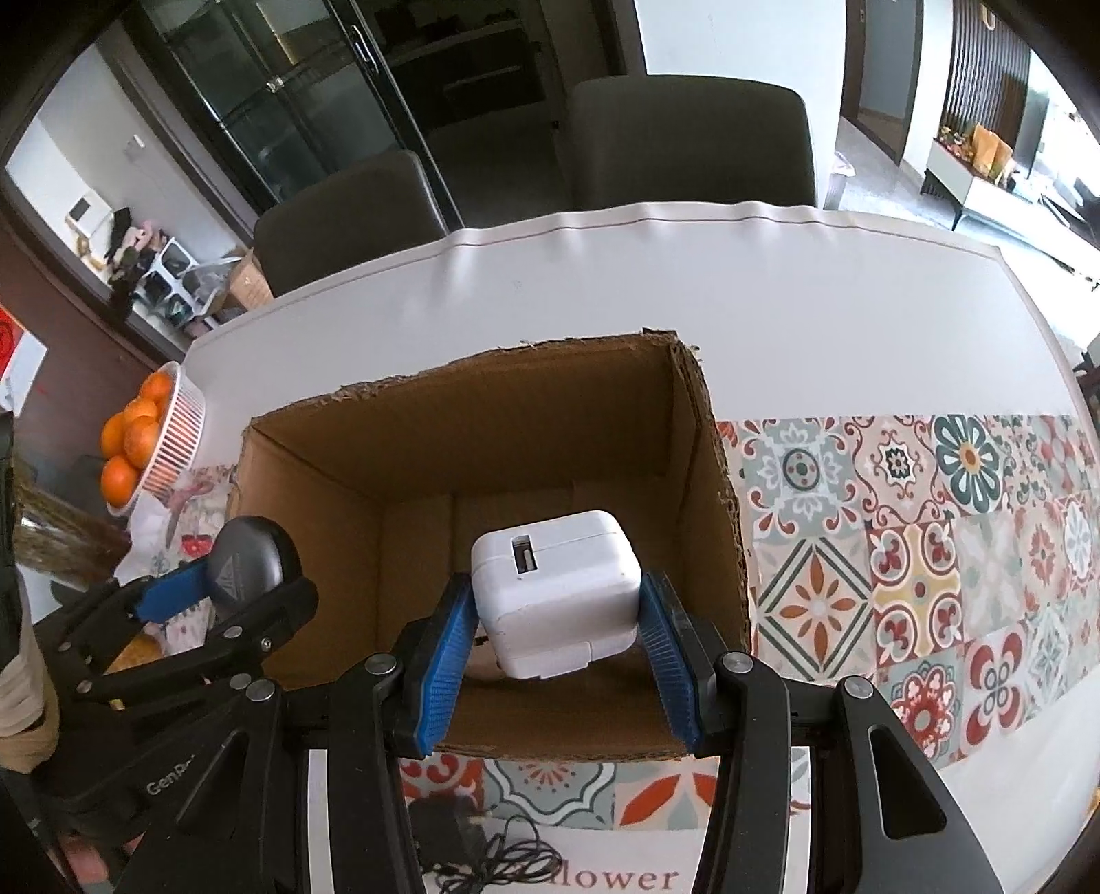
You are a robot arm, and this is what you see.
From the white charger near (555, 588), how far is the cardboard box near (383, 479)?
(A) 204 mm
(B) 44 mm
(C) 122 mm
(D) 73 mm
(A) 204 mm
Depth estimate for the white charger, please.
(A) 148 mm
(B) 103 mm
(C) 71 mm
(B) 103 mm
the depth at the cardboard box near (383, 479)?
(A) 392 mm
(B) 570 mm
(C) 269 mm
(C) 269 mm
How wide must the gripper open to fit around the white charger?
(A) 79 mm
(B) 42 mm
(B) 42 mm
